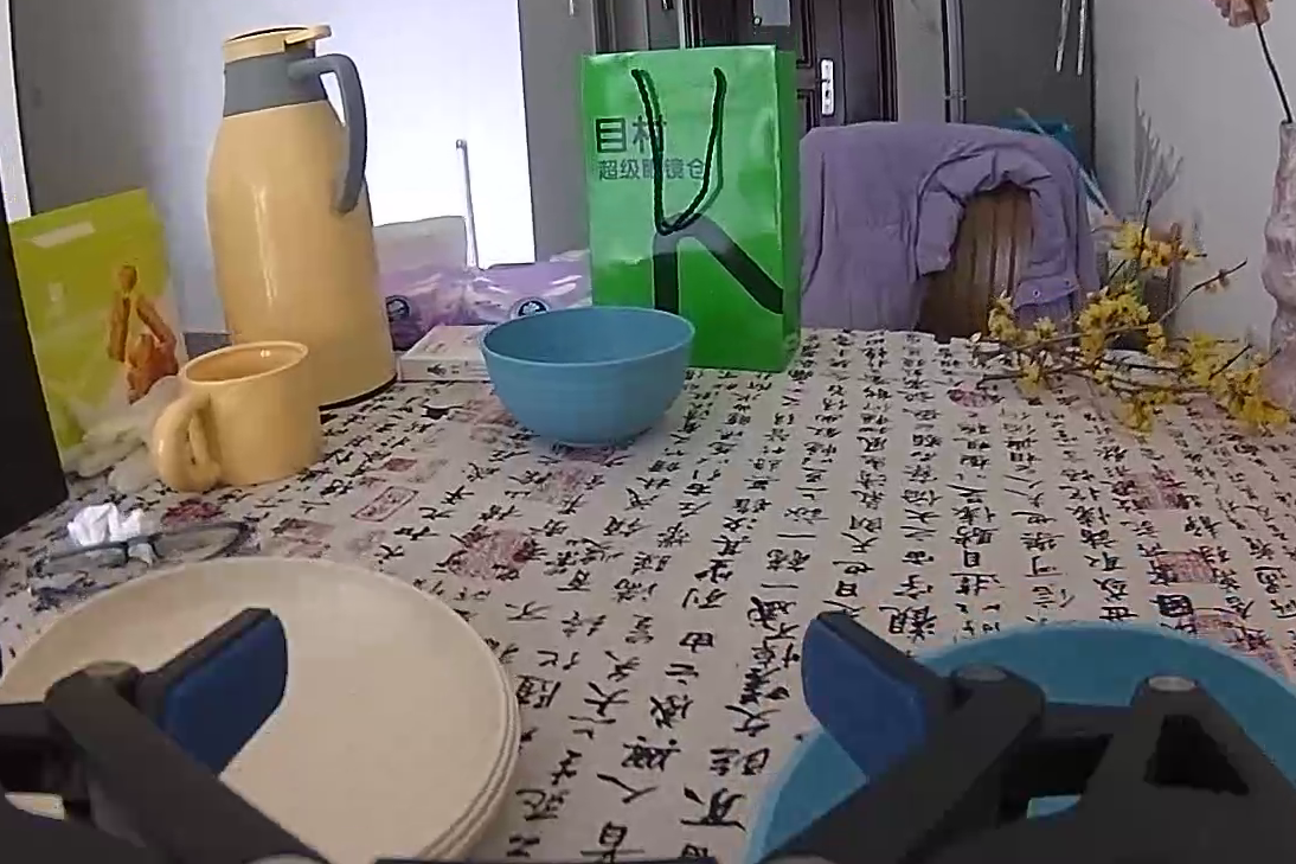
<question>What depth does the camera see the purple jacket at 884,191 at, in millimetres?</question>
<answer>1262 mm from the camera.</answer>
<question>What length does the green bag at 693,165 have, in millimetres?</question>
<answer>About 267 mm.</answer>
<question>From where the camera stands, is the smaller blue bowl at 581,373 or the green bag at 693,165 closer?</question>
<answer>Pretty sure it's the smaller blue bowl.</answer>
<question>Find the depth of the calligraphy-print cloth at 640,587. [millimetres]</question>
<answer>The depth is 433 mm.</answer>
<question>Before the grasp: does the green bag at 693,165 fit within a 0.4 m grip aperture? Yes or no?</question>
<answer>Yes.</answer>
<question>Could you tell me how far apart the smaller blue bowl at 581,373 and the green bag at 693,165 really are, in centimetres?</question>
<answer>Just about 25.6 cm.</answer>
